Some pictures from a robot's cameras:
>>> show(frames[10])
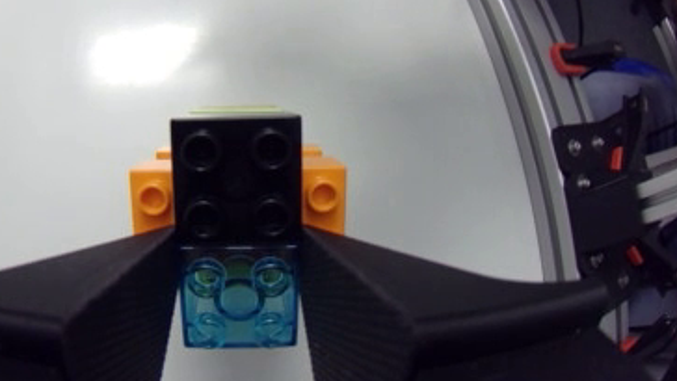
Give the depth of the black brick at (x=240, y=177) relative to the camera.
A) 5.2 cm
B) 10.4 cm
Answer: B
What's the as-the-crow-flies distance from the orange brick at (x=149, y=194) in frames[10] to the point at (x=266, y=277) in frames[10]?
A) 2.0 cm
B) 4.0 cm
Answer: B
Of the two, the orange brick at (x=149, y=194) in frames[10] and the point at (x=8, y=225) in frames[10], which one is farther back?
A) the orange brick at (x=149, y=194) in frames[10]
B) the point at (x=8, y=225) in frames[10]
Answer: B
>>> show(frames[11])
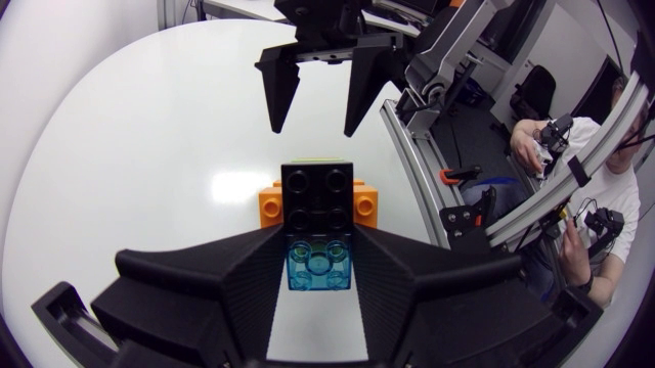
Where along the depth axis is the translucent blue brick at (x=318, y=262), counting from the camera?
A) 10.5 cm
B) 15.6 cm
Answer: A
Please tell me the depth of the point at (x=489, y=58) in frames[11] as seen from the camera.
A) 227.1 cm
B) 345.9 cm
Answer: A
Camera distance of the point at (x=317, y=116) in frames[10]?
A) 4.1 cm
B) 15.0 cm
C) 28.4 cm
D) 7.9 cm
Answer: C
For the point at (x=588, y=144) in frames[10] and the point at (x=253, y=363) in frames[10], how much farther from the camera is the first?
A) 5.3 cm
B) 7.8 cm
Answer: B
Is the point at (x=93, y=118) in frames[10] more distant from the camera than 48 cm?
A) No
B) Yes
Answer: A
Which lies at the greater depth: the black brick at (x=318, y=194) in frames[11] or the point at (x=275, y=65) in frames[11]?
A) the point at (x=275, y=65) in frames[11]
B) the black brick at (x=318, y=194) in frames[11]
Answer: A
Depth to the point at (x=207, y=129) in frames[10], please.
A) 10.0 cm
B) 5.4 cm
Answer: A
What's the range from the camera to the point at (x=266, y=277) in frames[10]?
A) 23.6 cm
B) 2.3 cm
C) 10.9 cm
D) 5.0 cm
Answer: C
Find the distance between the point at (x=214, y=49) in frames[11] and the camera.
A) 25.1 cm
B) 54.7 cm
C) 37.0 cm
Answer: B
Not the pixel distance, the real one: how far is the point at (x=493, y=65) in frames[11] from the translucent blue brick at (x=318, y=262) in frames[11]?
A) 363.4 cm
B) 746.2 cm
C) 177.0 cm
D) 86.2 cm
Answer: A
